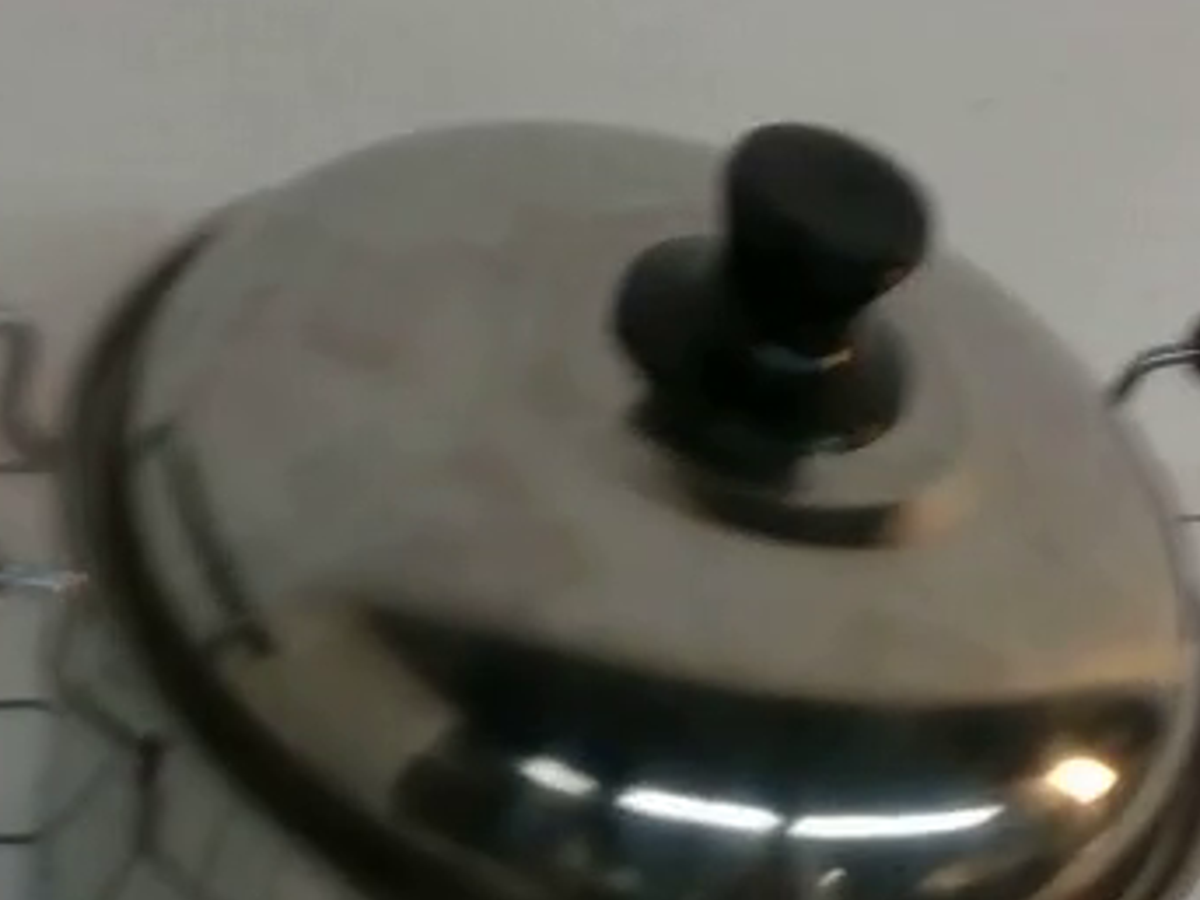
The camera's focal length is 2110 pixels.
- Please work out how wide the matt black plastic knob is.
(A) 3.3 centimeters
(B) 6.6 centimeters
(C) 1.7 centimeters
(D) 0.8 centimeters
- A
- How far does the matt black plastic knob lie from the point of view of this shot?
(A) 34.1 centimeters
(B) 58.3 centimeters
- A
